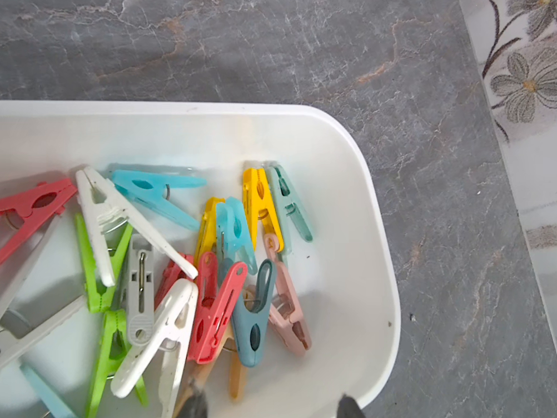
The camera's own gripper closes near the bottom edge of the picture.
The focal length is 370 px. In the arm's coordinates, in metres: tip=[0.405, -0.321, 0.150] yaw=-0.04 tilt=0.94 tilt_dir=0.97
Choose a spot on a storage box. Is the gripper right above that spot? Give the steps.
Storage box: at (71, 109)
Where the gripper would land: (139, 366)
Gap right in the picture ~ -0.047 m
Gap up in the picture ~ 0.093 m
Picture right, in the arm's axes = (cos(yaw), sin(yaw)) = (cos(-0.04), sin(-0.04)) = (0.999, -0.040)
Picture up, in the arm's axes = (-sin(yaw), cos(yaw)) = (0.040, 0.999)
Move = gap right * picture right + gap up * picture up = -0.047 * (0.999, -0.040) + 0.093 * (0.040, 0.999) = (-0.043, 0.095) m
Goal = tip + move = (0.405, -0.321) + (-0.043, 0.095) = (0.362, -0.226) m
Length of the move = sqrt((-0.043)**2 + 0.095**2) = 0.104 m
Lined up (within 0.02 m)? 0.104 >= 0.02, so no
